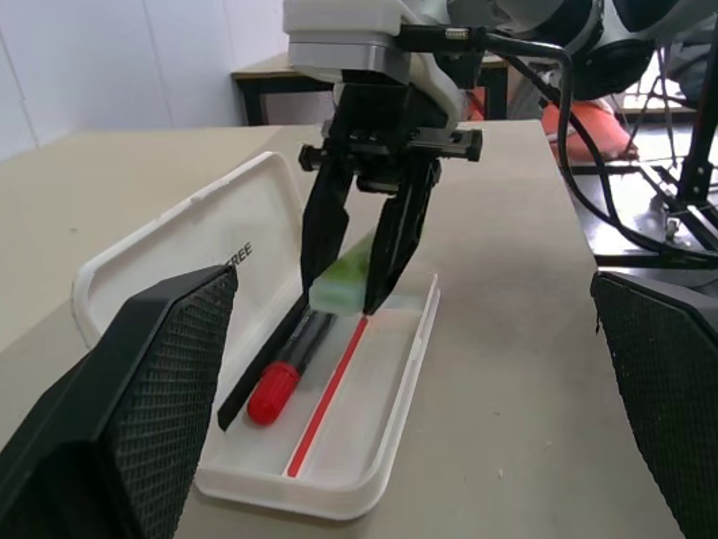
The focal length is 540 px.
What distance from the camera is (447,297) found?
1.097 feet

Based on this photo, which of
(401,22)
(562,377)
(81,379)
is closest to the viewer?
(81,379)

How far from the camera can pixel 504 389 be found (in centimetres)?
25.5

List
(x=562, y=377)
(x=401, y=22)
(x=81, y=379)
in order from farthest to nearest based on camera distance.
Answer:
1. (x=562, y=377)
2. (x=401, y=22)
3. (x=81, y=379)

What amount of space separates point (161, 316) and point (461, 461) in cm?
17.7

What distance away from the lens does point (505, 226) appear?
1.397 ft

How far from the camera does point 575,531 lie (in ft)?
0.606

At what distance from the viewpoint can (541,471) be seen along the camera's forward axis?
211 mm

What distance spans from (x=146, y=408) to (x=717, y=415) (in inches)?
2.80

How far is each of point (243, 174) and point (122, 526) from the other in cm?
23.2

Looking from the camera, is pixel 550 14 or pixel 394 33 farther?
pixel 550 14

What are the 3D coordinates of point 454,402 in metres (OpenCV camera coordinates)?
(0.045, 0.062, 0.250)

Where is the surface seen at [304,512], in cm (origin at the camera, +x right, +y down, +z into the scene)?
(-2.0, 9.1, 20.1)

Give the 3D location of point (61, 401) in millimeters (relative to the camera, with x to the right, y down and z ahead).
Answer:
(-34, 15, 62)

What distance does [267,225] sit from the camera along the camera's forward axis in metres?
0.305

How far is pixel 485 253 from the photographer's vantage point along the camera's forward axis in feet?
1.263

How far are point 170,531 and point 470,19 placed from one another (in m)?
0.289

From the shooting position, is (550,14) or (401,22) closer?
(401,22)

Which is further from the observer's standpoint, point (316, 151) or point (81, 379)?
point (316, 151)

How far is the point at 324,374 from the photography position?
276 millimetres

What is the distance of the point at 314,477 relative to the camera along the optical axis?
8.55 inches

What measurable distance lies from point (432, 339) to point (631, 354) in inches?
8.29

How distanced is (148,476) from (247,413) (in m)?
0.190
